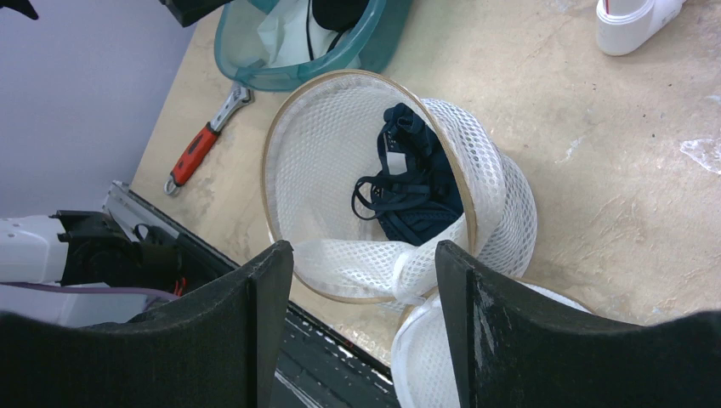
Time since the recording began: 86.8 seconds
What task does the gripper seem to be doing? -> Handling a mesh laundry basket
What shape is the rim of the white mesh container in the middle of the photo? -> Round, like a hoop
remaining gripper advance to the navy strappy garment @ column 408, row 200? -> 12 cm
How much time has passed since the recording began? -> 86.8 seconds
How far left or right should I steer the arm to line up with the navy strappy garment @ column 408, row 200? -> right by 4 cm
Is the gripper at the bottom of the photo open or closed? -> The gripper is open, with a gap between its two fingers.
